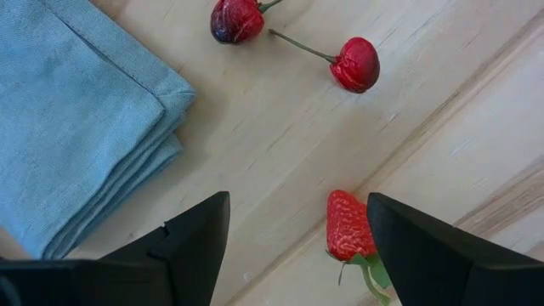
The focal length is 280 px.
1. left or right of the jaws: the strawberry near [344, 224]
Should be right.
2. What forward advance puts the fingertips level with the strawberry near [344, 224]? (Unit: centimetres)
Estimated 1.4 centimetres.
